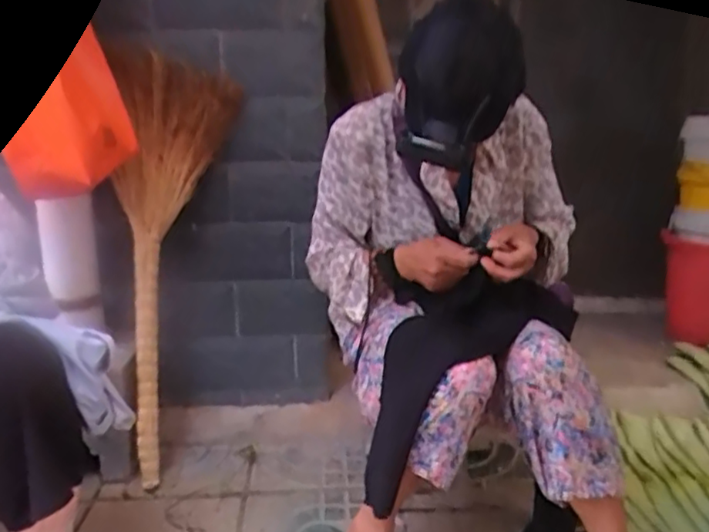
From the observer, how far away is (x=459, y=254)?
0.91m

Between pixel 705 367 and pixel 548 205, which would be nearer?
pixel 548 205

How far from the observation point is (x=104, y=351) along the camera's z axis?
833 millimetres

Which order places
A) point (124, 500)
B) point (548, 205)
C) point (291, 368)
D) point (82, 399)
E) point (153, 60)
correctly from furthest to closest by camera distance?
point (291, 368), point (153, 60), point (124, 500), point (548, 205), point (82, 399)

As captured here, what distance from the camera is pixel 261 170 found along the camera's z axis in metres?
1.43

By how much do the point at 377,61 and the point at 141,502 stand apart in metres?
1.42

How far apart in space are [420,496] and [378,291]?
44.1cm

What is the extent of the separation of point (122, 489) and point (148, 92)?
865 millimetres

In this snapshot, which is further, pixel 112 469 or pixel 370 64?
pixel 370 64

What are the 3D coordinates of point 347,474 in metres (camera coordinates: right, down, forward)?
(-0.014, 0.460, 1.352)

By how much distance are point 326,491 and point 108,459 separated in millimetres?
466

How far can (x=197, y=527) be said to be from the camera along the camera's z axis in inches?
44.95

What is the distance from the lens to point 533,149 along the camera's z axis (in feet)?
3.32

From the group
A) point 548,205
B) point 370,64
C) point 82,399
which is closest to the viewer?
point 82,399

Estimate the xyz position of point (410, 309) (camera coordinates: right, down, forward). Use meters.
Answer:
(0.093, 0.072, 1.018)

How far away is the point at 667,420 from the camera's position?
149.6 cm

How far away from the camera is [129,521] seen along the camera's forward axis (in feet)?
3.89

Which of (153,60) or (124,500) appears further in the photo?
(153,60)

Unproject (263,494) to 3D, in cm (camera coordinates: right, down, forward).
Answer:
(-19.1, 47.9, 128.5)

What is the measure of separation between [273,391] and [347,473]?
0.30 m

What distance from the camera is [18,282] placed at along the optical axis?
84.9cm

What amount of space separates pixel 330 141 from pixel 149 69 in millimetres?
541

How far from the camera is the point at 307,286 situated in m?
1.51
